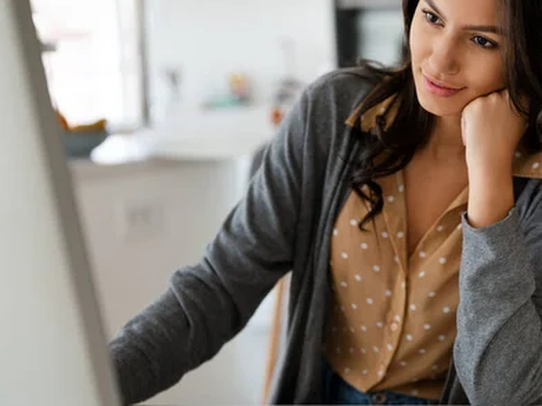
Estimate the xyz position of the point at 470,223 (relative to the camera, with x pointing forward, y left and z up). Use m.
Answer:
(1.18, -0.23, -0.02)

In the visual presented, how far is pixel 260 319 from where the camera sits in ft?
12.3

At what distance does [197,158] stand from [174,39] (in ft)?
6.22

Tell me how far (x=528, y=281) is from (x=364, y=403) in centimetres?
35

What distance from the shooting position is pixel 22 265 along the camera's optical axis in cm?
51

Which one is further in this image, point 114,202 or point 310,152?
point 114,202

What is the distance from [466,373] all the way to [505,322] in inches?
2.8

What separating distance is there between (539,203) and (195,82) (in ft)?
13.1

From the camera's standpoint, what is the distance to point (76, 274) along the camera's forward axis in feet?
1.65

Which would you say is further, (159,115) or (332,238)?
(159,115)

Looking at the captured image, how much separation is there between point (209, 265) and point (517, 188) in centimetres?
42

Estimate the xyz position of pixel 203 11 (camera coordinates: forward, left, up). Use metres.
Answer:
(5.15, 0.34, 0.97)

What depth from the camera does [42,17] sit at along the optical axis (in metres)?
3.72

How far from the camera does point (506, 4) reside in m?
1.17

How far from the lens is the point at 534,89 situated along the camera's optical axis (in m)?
1.22

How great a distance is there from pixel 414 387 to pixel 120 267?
195cm

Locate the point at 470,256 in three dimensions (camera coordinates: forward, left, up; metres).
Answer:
(1.14, -0.22, -0.06)

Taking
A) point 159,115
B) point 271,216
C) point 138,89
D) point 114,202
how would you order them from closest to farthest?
point 271,216
point 114,202
point 138,89
point 159,115

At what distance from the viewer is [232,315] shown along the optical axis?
1.33 metres

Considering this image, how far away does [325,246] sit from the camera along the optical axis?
1.38 meters

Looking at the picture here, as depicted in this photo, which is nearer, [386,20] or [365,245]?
[365,245]

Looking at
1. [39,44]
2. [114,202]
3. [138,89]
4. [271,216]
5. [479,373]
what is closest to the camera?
[39,44]

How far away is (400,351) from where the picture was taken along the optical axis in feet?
4.43
